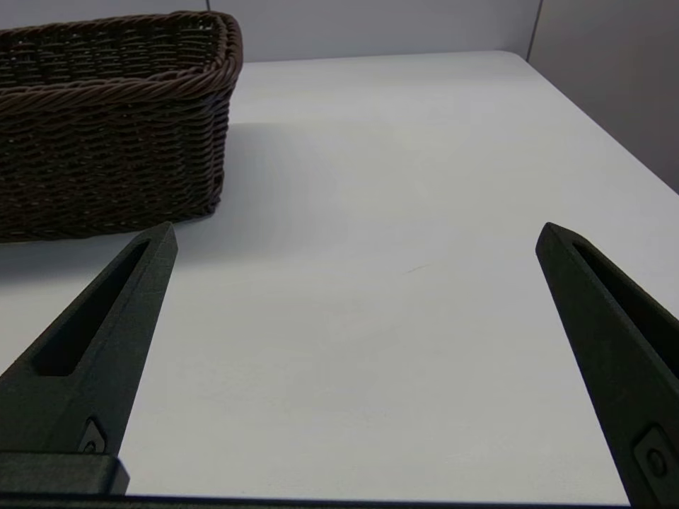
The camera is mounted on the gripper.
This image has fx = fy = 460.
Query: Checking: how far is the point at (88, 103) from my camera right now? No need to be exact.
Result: 25 centimetres
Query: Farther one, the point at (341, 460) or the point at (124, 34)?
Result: the point at (124, 34)
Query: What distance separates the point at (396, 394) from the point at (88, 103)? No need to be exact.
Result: 24 centimetres
